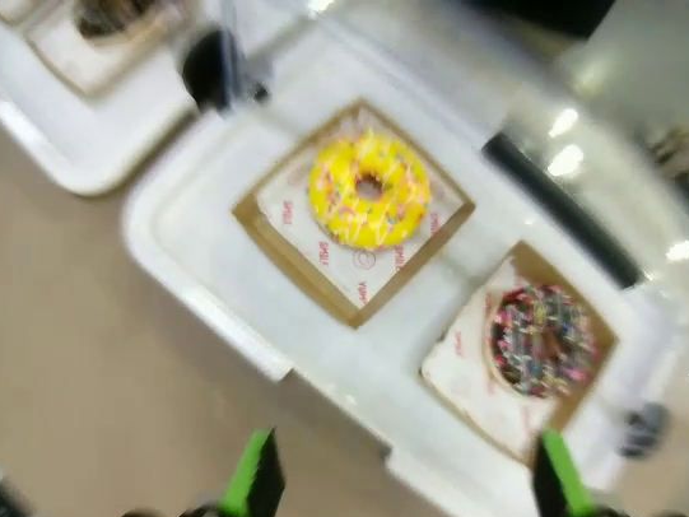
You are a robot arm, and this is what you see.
### Is a leftward move in the image the correct choice for getting from the sprinkled donut at pixel (541, 343) to the yellow donut at pixel (369, 223)?
Yes

### Which of the two gets the larger horizontal pixel coordinate, the yellow donut at pixel (369, 223) or the sprinkled donut at pixel (541, 343)?
The sprinkled donut

